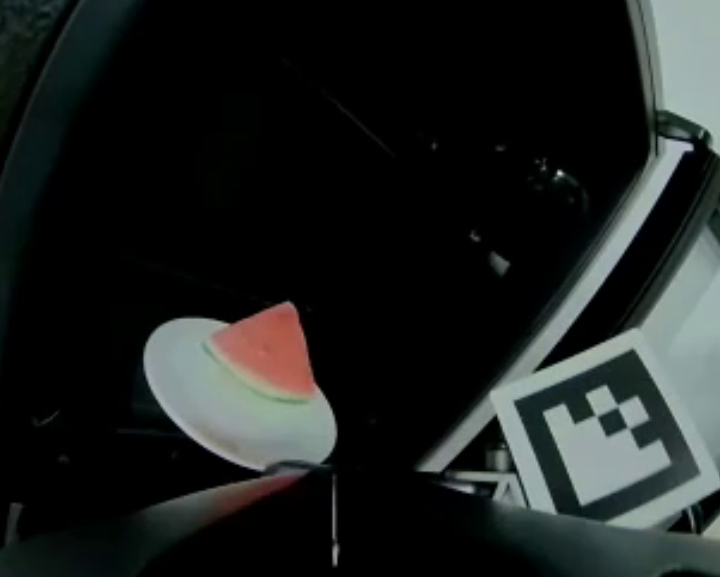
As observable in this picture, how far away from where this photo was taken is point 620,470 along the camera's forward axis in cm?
10.8

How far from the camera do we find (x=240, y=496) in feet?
0.256

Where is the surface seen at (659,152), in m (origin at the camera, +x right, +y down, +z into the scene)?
(0.270, -0.121, 0.263)

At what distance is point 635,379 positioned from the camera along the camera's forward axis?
12.2cm

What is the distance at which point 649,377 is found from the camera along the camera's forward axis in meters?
0.120

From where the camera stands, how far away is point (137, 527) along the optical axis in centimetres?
5.7

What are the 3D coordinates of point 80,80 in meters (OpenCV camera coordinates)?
(-0.070, -0.053, 0.069)

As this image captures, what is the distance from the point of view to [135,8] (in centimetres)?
6.7

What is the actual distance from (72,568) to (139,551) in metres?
0.012

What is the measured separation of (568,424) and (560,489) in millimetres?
24

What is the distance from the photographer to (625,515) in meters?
0.096

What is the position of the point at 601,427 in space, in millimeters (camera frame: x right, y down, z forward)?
(92, 52, 119)

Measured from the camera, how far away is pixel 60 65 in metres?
0.063

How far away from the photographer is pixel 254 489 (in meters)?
0.085
